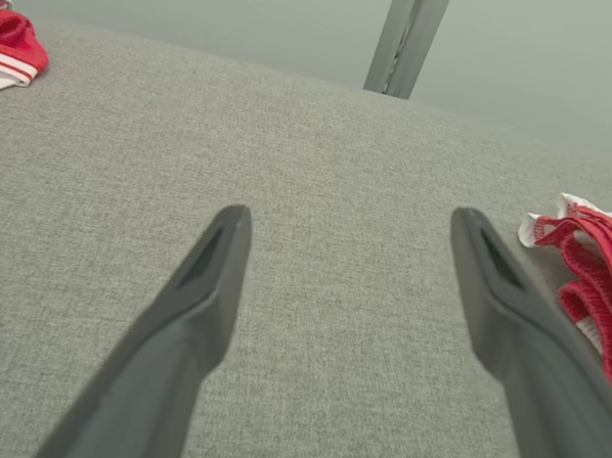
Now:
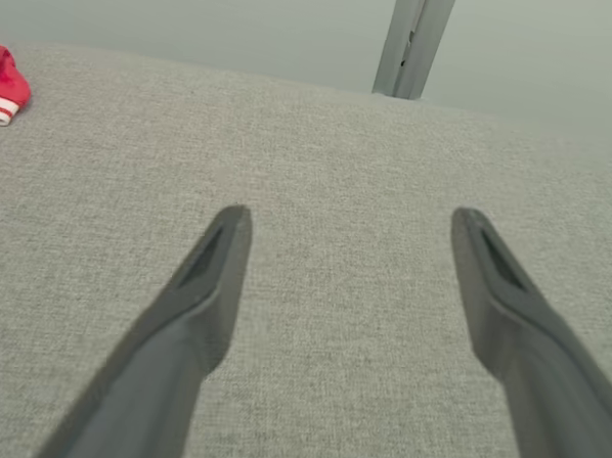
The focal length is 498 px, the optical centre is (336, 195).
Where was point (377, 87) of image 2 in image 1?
[368, 85]
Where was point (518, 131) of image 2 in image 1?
[492, 130]
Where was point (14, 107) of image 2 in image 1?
[34, 71]
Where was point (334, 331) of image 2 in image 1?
[310, 276]
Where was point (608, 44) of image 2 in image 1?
[587, 61]
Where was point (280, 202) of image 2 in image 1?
[270, 170]
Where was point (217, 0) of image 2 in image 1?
out of view
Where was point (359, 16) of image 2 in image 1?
[354, 19]
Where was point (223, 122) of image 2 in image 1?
[222, 99]
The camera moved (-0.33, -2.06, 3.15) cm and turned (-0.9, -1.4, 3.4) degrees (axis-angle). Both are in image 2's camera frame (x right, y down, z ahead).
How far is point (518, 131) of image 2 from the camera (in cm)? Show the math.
Match in image 1: (492, 130)
Lens distortion: small
Corrected for the turn = (492, 130) rotated by (0.9, 1.4, -3.4) degrees = (501, 112)
Shift in y = 112 - 131 = -19 px
Pixels from centre = 112 - 195 = -83 px
Depth = (focal length * move down - pixels from centre * move ahead) / shift = (498 * (-2.06) - (-83) * 3.15) / (-19) = (-1025.88 - (-261.45)) / (-19) = -764.43 / (-19) = 40.2 cm
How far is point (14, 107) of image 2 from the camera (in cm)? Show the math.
Match in image 1: (34, 71)
Lens distortion: small
Corrected for the turn = (34, 71) rotated by (0.9, 1.4, -3.4) degrees = (42, 82)
Shift in x = 42 - 14 = 28 px
Pixels from centre = 42 - 336 = -294 px
Depth = (focal length * move right - pixels from centre * move ahead) / shift = (498 * (-0.33) - (-294) * 3.15) / 28 = (-164.34 - (-926.1)) / 28 = 761.76 / 28 = 27.2 cm
